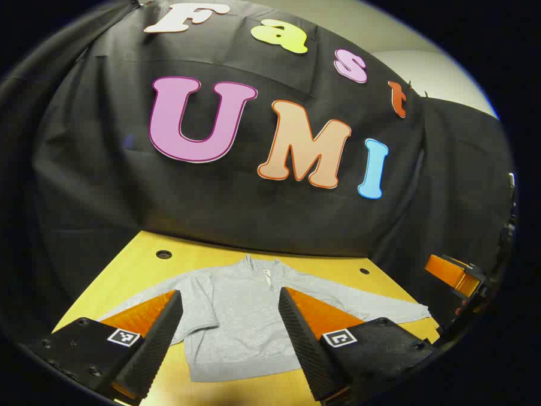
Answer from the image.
The camera sees pixel (x=373, y=189) at a depth of 71.6 centimetres.
Relative to the camera, pixel (x=78, y=250) sits at a depth of 41.3 centimetres.
Of pixel (x=265, y=289) and pixel (x=300, y=256), the one sitting further away is pixel (x=300, y=256).
Pixel (x=196, y=76) has a depth from the camera of 44.3 centimetres.
The image puts pixel (x=251, y=319) at a depth of 37.8 centimetres.
The distance of pixel (x=300, y=256) from pixel (x=373, y=189) is about 43.5 centimetres.
The actual distance between pixel (x=78, y=250) and pixel (x=177, y=111) is close to 67.3 centimetres.
